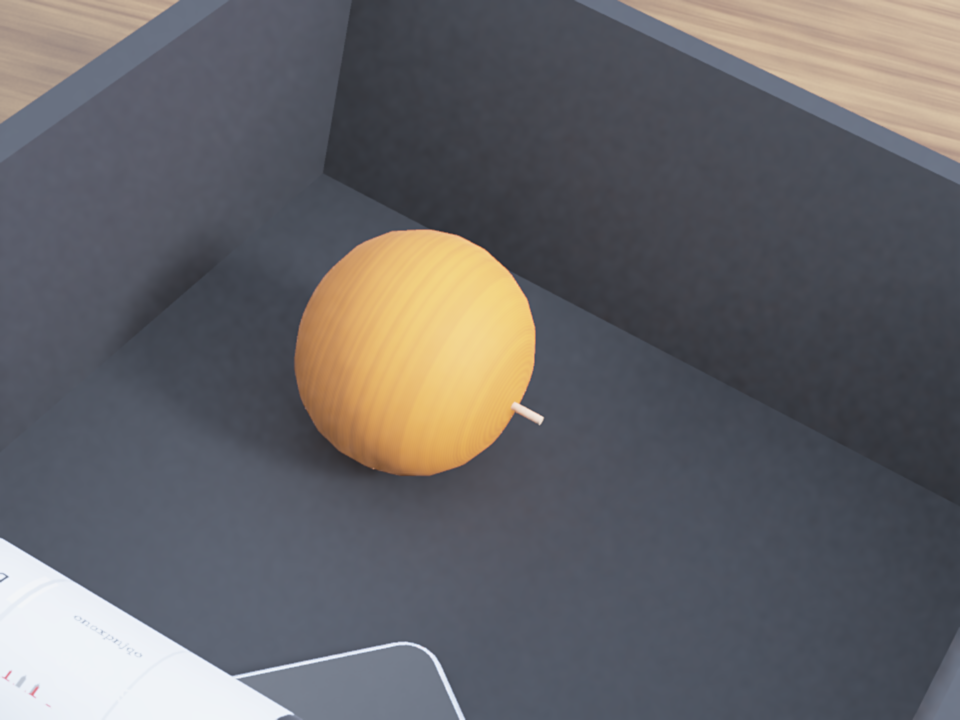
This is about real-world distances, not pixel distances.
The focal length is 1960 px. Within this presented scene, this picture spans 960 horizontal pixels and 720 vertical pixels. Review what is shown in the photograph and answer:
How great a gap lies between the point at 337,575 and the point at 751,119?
0.639ft

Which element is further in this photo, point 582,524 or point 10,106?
point 10,106

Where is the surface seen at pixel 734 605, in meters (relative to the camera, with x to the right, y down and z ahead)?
(0.080, 0.077, 0.616)

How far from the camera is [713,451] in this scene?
66.4 cm

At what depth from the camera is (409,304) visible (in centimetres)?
57.9

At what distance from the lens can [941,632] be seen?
624mm

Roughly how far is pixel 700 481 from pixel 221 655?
17.8cm

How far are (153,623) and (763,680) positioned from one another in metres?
0.185

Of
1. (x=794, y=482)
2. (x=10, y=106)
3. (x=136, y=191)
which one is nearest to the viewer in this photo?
(x=136, y=191)

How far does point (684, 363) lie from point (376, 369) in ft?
0.506

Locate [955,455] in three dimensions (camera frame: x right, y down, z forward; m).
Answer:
(0.160, 0.032, 0.656)

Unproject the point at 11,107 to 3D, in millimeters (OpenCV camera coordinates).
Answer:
(-175, -94, 730)

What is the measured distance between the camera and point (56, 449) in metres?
0.610

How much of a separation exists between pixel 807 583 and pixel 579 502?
78 millimetres

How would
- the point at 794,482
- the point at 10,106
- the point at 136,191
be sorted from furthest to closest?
the point at 10,106
the point at 794,482
the point at 136,191

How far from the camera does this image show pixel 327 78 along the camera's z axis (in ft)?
2.272

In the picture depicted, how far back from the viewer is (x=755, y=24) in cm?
86.7

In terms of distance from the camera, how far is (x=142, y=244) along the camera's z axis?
62.4cm

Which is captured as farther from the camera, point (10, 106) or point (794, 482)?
point (10, 106)

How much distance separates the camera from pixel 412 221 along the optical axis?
721 millimetres

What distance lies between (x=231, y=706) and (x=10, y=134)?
17.2cm

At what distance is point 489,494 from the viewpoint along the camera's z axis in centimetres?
63.0

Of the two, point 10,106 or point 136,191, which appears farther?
point 10,106
